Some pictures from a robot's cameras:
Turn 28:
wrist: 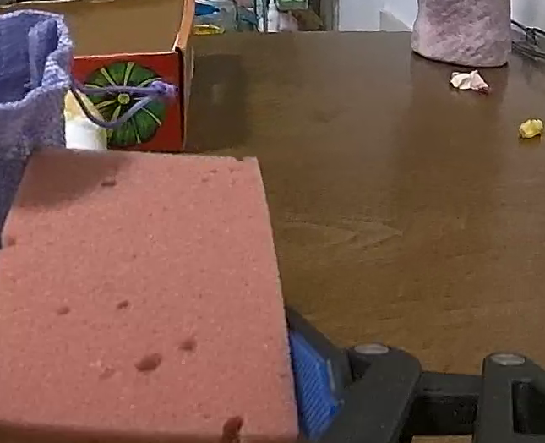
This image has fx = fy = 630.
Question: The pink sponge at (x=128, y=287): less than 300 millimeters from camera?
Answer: yes

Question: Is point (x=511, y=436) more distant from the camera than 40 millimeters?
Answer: yes

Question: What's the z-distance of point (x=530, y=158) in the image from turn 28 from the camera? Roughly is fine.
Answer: approx. 419 millimeters

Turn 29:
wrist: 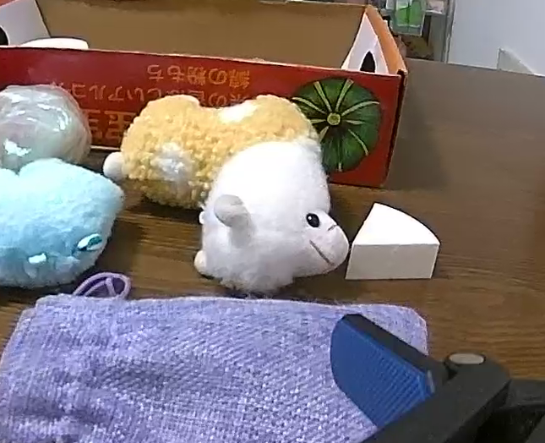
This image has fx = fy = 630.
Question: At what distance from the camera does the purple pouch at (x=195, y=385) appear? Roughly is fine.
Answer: approx. 179 millimeters

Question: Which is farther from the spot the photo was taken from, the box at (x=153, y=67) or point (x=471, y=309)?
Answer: the box at (x=153, y=67)

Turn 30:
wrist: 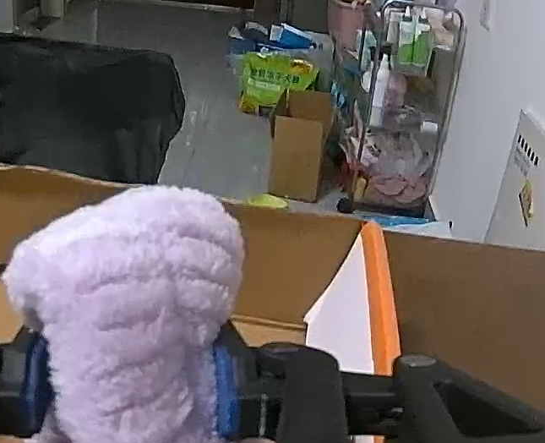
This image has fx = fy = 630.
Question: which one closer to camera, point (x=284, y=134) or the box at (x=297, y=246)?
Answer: the box at (x=297, y=246)

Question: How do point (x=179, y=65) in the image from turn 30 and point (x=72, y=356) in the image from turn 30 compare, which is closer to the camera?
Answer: point (x=72, y=356) in the image from turn 30

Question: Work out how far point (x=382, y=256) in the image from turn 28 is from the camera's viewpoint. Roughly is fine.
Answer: approx. 314 millimeters

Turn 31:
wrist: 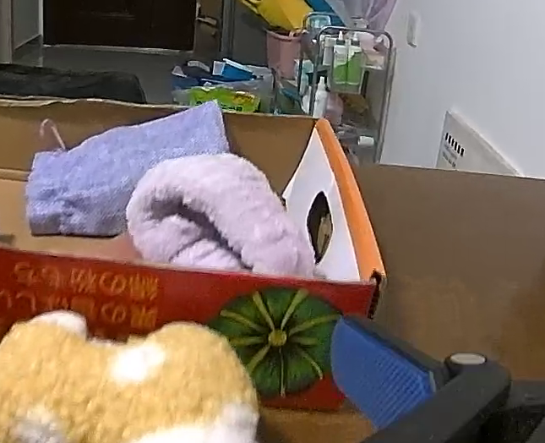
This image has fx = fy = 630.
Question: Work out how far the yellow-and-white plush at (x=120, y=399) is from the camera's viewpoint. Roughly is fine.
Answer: approx. 197 millimeters

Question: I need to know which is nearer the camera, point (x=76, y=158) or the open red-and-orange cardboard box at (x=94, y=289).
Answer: the open red-and-orange cardboard box at (x=94, y=289)

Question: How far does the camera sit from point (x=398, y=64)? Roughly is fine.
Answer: approx. 1897 millimeters

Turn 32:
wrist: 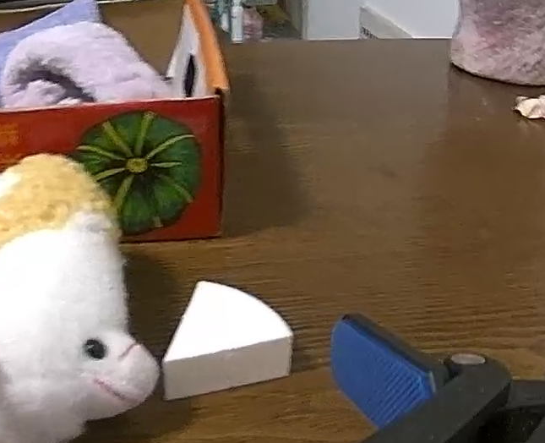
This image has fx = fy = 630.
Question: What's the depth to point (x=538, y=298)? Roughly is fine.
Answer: approx. 260 millimeters

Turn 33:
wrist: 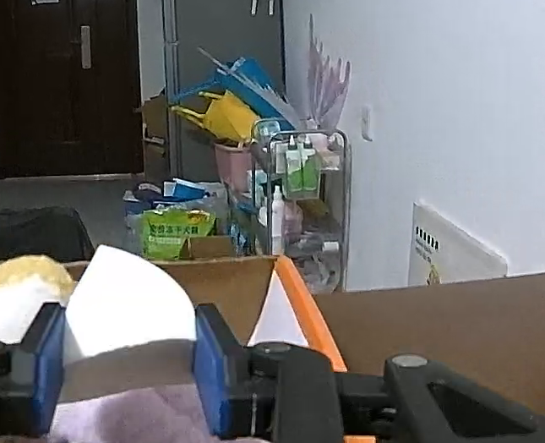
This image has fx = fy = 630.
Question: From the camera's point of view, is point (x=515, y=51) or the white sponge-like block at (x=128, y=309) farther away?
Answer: point (x=515, y=51)

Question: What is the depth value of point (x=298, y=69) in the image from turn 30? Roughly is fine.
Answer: approx. 2429 millimeters

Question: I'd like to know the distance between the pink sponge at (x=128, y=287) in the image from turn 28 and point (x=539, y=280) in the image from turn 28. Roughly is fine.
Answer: approx. 239 millimeters

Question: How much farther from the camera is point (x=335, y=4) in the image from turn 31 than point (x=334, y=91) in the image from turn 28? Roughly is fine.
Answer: 1693 millimeters

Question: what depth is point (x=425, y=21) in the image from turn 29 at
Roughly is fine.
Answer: approx. 1966 millimeters

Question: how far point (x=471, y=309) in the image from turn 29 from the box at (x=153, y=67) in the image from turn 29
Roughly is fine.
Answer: approx. 214 millimeters

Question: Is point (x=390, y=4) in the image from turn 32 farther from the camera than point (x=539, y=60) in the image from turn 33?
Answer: yes

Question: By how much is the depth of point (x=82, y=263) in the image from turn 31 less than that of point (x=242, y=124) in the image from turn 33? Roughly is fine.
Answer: 2206 millimeters

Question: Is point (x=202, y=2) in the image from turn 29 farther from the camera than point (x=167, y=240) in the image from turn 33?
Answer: no

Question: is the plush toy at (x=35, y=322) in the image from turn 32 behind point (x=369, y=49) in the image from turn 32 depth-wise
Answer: no

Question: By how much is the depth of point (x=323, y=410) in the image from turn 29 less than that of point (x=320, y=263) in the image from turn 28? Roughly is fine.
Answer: 131 millimeters

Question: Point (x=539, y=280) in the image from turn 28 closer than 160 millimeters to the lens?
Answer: no

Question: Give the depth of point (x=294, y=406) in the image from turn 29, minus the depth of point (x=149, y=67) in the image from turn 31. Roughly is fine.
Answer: -3992 millimeters

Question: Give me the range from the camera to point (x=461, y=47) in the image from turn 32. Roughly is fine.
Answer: approx. 518 millimeters

